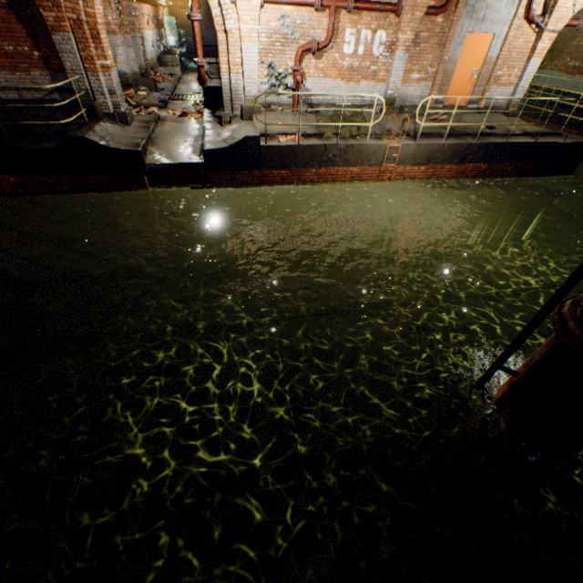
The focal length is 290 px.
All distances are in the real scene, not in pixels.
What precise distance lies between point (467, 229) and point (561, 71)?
48.7 ft

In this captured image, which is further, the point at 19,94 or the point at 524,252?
the point at 524,252

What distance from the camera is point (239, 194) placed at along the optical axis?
956cm

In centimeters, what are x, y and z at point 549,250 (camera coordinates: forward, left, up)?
(1462, -1296, 203)

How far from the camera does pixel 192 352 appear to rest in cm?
941

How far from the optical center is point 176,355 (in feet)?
30.6

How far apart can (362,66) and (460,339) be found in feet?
32.8

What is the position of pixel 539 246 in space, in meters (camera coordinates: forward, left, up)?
(14.80, -12.61, 2.29)

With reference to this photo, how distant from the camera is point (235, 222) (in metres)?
10.2

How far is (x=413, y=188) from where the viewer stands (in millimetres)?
10734

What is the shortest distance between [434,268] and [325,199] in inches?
231

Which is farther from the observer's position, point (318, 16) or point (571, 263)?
point (571, 263)

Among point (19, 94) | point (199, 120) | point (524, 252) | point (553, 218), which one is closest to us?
point (19, 94)

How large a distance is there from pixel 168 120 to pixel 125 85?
13.0ft

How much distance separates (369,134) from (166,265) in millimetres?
8271

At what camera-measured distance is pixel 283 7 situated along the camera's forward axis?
847 cm

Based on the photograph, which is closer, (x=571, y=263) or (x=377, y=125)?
(x=377, y=125)

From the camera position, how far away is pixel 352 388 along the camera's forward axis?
8.81 m

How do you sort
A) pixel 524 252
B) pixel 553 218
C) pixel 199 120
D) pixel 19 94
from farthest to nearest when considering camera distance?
pixel 553 218 > pixel 524 252 > pixel 199 120 > pixel 19 94

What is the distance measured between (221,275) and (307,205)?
413 cm

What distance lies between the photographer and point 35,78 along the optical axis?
8.39 meters

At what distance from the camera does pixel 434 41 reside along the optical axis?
976 centimetres

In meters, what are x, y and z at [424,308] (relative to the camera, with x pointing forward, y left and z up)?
(11.31, -5.14, -0.65)
